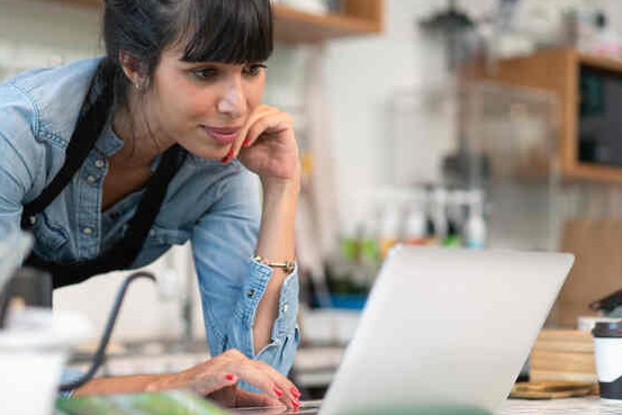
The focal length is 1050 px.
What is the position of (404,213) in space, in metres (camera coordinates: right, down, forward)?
(0.30, 0.02, 3.42)

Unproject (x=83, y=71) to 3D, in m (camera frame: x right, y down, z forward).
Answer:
(-0.33, -0.20, 1.52)

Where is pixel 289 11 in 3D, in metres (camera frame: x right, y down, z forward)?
(-0.06, -0.54, 2.88)

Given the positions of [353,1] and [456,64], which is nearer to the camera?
[353,1]

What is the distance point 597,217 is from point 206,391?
3.14m

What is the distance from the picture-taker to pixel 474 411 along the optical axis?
109 centimetres

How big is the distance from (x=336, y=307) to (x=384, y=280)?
2.31 metres

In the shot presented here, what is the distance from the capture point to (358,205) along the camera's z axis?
3489 mm

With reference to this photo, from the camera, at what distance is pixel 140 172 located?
161 centimetres

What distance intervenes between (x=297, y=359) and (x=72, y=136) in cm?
138

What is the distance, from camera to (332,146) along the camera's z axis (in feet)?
11.1

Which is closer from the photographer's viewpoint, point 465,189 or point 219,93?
point 219,93

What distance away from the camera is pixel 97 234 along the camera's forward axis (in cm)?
160

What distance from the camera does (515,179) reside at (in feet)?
12.1

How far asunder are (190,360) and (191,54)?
1.29 metres

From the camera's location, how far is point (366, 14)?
3126 millimetres

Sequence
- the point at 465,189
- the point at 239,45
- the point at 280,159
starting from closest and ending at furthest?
the point at 239,45 → the point at 280,159 → the point at 465,189

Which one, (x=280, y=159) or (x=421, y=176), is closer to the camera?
(x=280, y=159)

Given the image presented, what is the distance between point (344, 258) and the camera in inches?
130

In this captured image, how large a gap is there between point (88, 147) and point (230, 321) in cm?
33

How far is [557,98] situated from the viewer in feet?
12.0

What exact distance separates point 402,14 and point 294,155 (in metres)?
2.17

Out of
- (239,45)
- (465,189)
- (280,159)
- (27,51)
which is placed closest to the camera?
(239,45)
